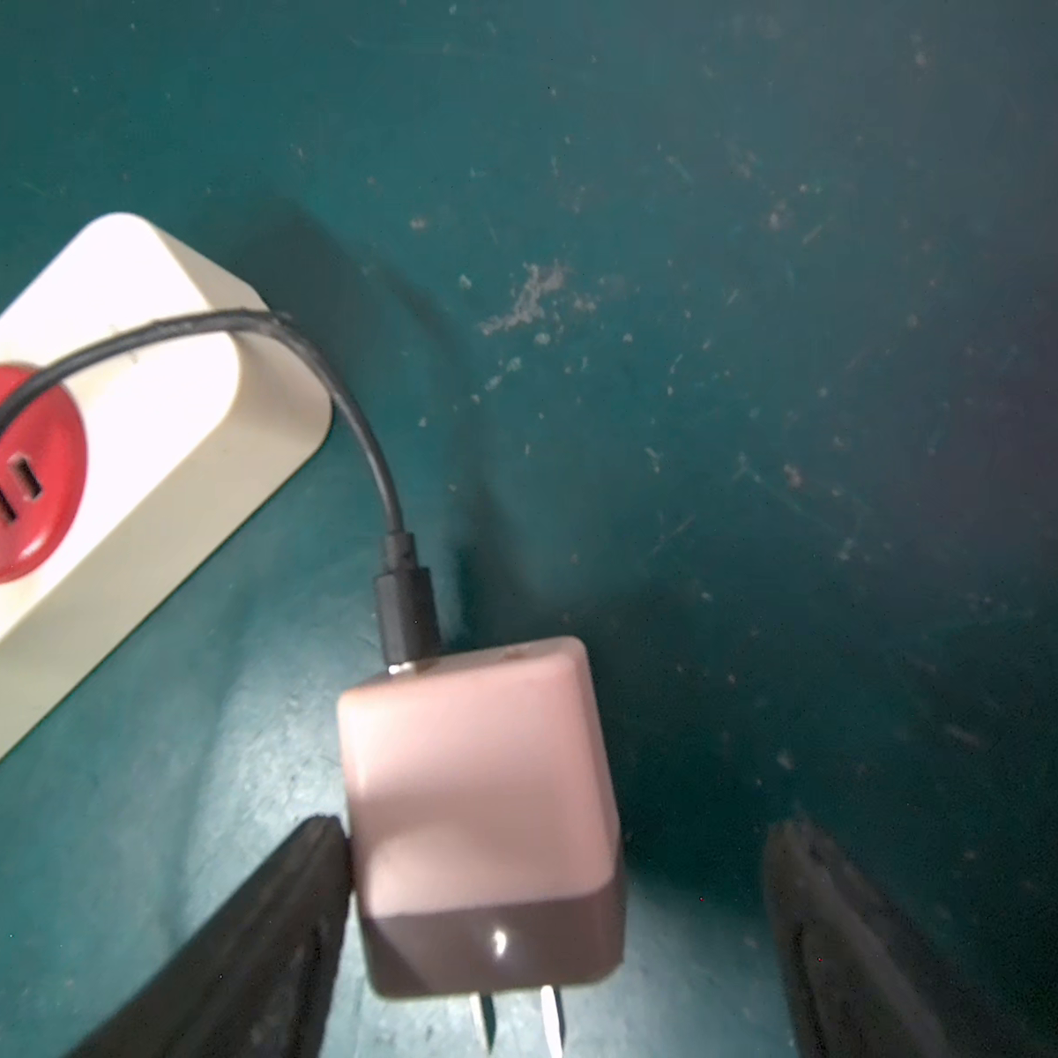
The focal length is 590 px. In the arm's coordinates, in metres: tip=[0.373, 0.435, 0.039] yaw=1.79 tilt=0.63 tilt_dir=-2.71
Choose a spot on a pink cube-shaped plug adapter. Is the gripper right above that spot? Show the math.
Pink cube-shaped plug adapter: pixel (476, 805)
Spot straight below the gripper: (548, 855)
Error right in the image ~ -0.008 m
Error up in the image ~ 0.011 m
Image right, in the arm's axes = (cos(yaw), sin(yaw)) = (cos(1.79), sin(1.79)) = (-0.217, 0.976)
Image up, in the arm's axes = (-sin(yaw), cos(yaw)) = (-0.976, -0.217)
Move = error right * image right + error up * image up = -0.008 * (-0.217, 0.976) + 0.011 * (-0.976, -0.217) = (-0.009, -0.010) m
New position = tip + move = (0.373, 0.435) + (-0.009, -0.010) = (0.364, 0.425) m
Length of the move = sqrt((-0.009)**2 + (-0.010)**2) = 0.013 m
Lined up (within 0.02 m)? 0.013 < 0.02, so yes
